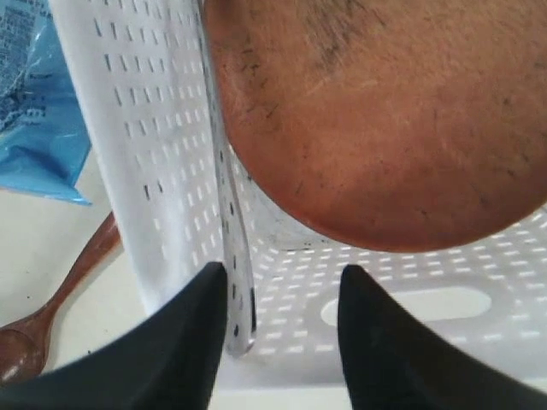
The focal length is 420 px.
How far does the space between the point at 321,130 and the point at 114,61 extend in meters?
0.078

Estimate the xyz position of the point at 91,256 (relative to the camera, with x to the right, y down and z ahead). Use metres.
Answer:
(-0.098, 0.037, 0.231)

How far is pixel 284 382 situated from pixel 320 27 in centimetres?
12.2

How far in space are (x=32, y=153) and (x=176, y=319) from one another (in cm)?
12.1

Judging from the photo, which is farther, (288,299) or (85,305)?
(85,305)

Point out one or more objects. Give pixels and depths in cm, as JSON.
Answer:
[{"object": "metal utensil", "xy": [235, 257], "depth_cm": 17.4}]

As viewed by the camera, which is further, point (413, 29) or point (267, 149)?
point (267, 149)

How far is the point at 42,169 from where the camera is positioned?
171 mm

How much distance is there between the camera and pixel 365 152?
6.21 inches

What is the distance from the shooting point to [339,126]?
0.161 metres

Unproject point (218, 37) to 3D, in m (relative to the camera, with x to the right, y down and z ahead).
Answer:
(-0.023, -0.064, 0.178)

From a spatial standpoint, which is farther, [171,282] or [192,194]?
[192,194]

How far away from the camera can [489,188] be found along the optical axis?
0.135 metres

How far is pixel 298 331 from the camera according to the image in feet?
0.464

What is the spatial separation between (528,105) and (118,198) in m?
0.122

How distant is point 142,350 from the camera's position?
7.1 centimetres

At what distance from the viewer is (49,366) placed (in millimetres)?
270

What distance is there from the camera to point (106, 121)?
0.400ft
